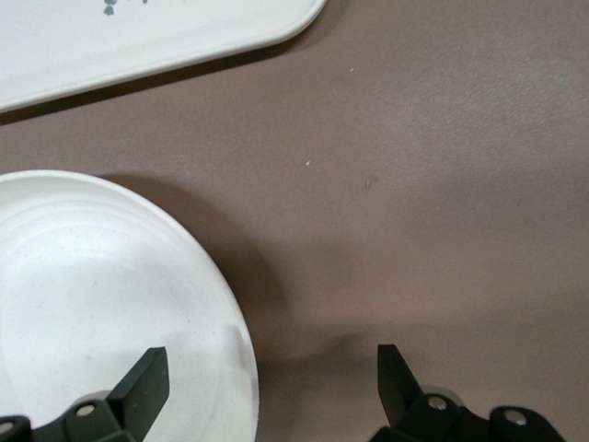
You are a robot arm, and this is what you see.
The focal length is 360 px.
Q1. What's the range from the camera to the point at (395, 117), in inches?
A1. about 6.3 in

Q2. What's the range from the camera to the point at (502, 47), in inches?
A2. about 6.0 in

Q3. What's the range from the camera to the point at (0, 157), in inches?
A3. about 7.4 in

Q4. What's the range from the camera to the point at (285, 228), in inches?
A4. about 6.7 in

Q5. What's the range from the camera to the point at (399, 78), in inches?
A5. about 6.2 in

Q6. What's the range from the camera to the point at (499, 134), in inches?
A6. about 6.1 in

